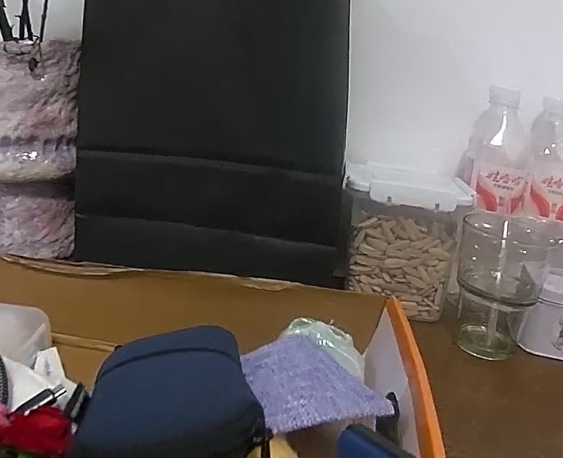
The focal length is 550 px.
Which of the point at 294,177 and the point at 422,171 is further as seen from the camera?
the point at 422,171

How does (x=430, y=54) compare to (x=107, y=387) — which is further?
(x=430, y=54)

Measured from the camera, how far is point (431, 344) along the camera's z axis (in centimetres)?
46.3

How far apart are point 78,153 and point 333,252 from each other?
0.26m

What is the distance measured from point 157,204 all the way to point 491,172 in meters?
0.33

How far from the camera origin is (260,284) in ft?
1.21

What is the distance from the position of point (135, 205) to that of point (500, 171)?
0.36 m

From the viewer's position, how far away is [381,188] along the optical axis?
18.43 inches

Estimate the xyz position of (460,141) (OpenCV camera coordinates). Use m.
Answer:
(0.195, -0.096, 0.565)

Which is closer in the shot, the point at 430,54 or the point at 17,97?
the point at 17,97

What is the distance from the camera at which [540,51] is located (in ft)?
1.72

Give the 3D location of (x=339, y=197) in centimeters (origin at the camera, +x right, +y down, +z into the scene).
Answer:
(5.1, -2.7, 47.5)

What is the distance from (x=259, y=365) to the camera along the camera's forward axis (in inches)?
10.82

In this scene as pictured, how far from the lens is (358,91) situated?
1.860 feet

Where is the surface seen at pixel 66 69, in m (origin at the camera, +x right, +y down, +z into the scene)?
(-0.210, -0.168, 0.512)

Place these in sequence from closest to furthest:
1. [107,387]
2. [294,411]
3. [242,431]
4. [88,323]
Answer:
[242,431] < [107,387] < [294,411] < [88,323]

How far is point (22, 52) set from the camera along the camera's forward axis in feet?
1.55

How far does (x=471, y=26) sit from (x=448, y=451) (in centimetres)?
42.1

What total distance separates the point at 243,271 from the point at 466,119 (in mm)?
289

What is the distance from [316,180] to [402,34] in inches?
8.03

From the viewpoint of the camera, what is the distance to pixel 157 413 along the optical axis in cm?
17.7

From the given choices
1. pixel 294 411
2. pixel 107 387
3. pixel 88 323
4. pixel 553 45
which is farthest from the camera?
pixel 553 45

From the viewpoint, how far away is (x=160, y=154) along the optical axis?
1.636 feet
